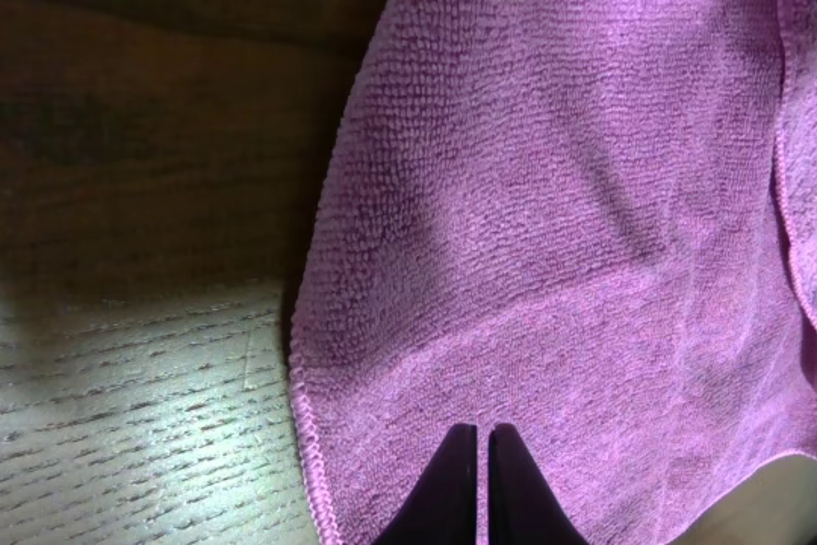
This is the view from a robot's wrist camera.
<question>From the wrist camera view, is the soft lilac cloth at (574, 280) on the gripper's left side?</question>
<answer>No.</answer>
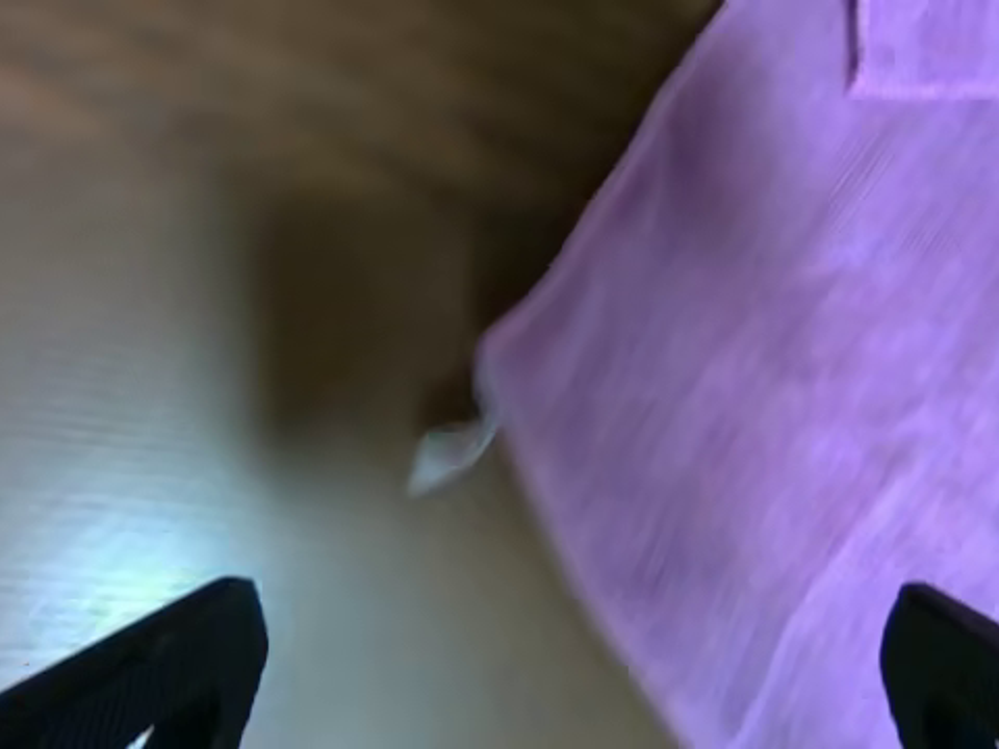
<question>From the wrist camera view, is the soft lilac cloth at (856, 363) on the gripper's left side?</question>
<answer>No.</answer>
